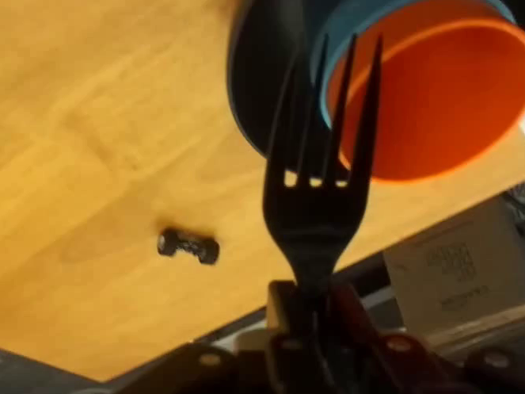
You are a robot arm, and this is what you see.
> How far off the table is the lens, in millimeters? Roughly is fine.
The camera is at 289 millimeters.
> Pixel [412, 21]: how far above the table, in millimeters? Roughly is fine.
It's 103 millimeters up.
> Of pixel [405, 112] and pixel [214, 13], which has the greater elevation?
Pixel [405, 112] is higher.
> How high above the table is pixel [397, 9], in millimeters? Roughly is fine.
It's 93 millimeters up.
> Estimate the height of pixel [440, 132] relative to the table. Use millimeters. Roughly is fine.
Its height is 105 millimeters.
